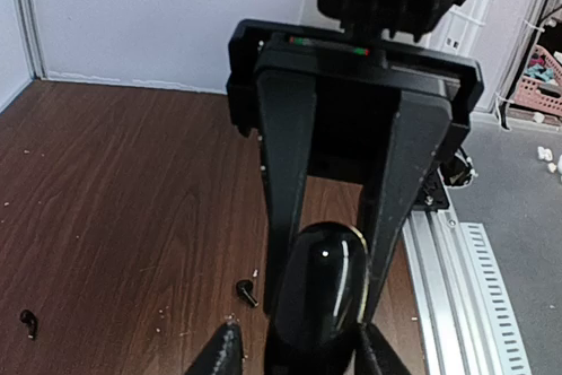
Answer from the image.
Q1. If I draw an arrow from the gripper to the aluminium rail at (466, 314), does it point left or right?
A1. Right.

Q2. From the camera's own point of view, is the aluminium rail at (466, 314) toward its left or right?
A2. Right.

